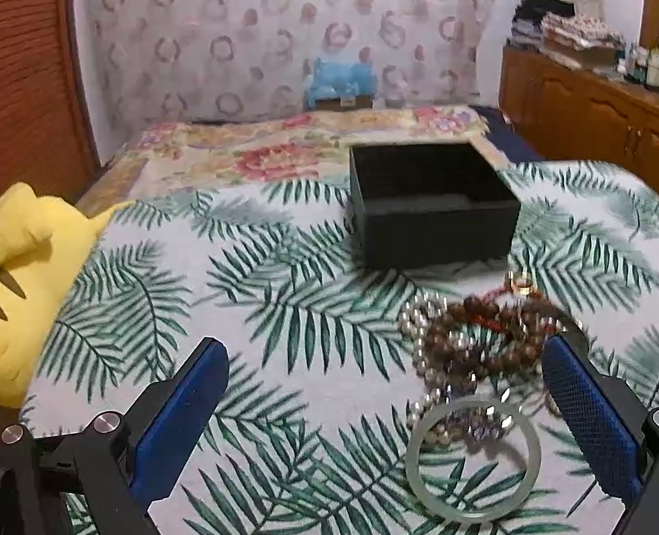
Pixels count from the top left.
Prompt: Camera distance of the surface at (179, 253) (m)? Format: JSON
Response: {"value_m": 0.347}

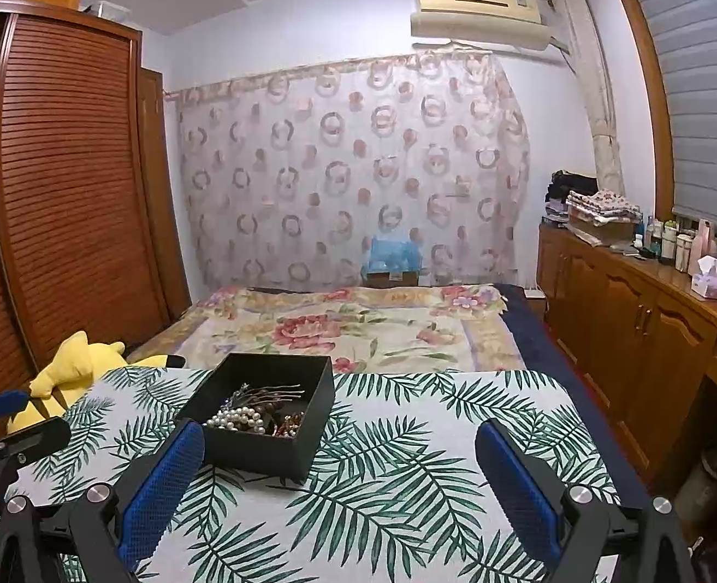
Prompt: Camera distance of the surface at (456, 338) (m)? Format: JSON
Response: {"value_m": 1.082}

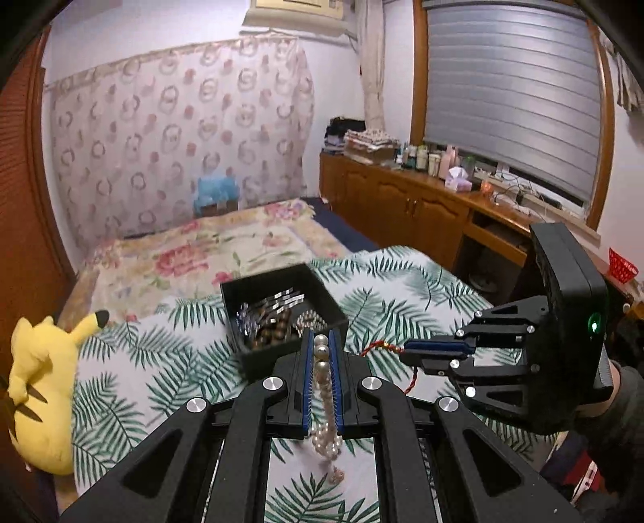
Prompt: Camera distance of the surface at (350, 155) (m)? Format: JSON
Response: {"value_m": 1.829}

